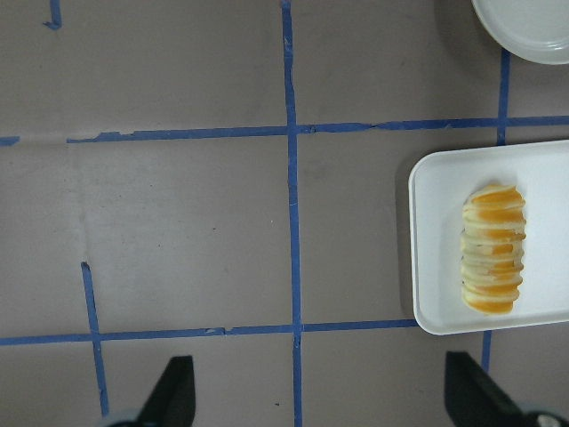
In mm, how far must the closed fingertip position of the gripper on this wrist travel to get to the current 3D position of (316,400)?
412

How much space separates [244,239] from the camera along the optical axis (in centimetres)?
48.5

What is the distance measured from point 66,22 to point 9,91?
9.7cm

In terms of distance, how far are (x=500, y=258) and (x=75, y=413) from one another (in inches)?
21.59

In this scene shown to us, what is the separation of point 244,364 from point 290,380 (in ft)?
0.20

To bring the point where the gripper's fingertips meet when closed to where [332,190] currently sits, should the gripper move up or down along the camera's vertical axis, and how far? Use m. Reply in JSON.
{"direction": "up", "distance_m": 0.084}

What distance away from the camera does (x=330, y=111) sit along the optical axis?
459mm

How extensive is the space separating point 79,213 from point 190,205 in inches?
5.01

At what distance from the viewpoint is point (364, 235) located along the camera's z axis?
48.8 centimetres

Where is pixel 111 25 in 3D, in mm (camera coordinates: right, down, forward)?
(-185, -199, 435)

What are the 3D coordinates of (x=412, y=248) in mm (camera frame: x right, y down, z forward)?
(149, 41, 488)

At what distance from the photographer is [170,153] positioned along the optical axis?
463 millimetres

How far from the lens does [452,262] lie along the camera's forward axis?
495 millimetres

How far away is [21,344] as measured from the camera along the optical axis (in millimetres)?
505

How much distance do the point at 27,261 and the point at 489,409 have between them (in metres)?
0.52

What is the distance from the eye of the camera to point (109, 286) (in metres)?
0.49

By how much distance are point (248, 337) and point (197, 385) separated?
9.2 centimetres

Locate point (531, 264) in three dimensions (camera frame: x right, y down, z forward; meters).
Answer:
(0.295, 0.062, 0.498)

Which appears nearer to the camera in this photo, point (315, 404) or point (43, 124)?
point (43, 124)

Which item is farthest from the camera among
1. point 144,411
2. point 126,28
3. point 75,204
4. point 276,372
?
point 276,372

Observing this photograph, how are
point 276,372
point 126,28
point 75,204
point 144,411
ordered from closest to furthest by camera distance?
point 144,411
point 126,28
point 75,204
point 276,372

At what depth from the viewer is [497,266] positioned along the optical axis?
45.4cm

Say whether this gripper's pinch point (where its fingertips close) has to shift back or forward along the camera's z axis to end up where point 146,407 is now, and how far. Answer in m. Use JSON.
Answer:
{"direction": "back", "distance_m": 0.048}

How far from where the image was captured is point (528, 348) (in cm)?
52.2

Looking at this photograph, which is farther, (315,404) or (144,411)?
(315,404)

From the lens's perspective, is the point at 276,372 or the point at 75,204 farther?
the point at 276,372

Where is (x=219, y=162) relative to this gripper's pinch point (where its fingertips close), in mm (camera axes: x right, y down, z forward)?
(-88, -115, 307)
